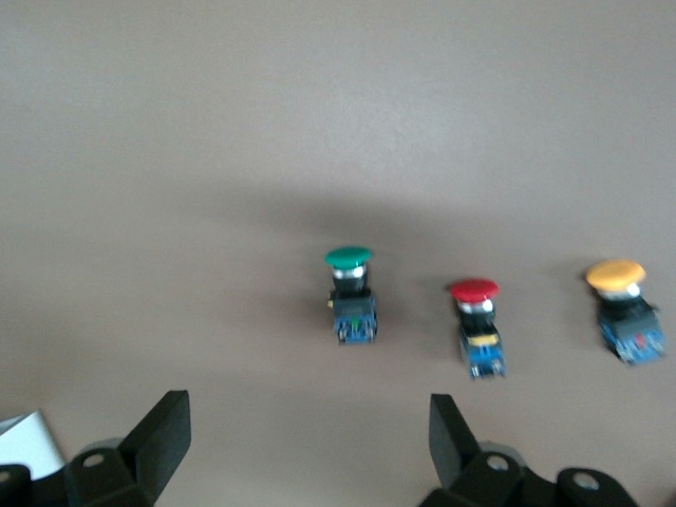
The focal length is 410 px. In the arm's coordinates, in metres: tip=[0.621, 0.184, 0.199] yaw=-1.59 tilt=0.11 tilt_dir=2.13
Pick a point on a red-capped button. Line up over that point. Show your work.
Red-capped button: pixel (479, 323)
Going straight down, the gripper lands at: (345, 288)
Error right in the image ~ 0.111 m
Error up in the image ~ -0.029 m
Image right, in the arm's axes = (cos(yaw), sin(yaw)) = (cos(-1.59), sin(-1.59)) = (-0.019, -1.000)
Image up, in the arm's axes = (-sin(yaw), cos(yaw)) = (1.000, -0.019)
Move = error right * image right + error up * image up = 0.111 * (-0.019, -1.000) + (-0.029) * (1.000, -0.019) = (-0.031, -0.110) m
New position = tip + move = (0.621, 0.184) + (-0.031, -0.110) = (0.590, 0.074) m
Length of the move = sqrt((-0.031)**2 + (-0.110)**2) = 0.114 m
Lined up before moving (within 0.02 m)? 0.114 >= 0.02, so no
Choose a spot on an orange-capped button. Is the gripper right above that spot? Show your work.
Orange-capped button: pixel (625, 307)
Going straight down, the gripper lands at: (345, 288)
Error right in the image ~ 0.226 m
Error up in the image ~ -0.015 m
Image right, in the arm's axes = (cos(yaw), sin(yaw)) = (cos(-1.59), sin(-1.59)) = (-0.019, -1.000)
Image up, in the arm's axes = (-sin(yaw), cos(yaw)) = (1.000, -0.019)
Move = error right * image right + error up * image up = 0.226 * (-0.019, -1.000) + (-0.015) * (1.000, -0.019) = (-0.019, -0.226) m
New position = tip + move = (0.621, 0.184) + (-0.019, -0.226) = (0.602, -0.042) m
Length of the move = sqrt((-0.019)**2 + (-0.226)**2) = 0.227 m
Lined up (within 0.02 m)? 0.227 >= 0.02, so no
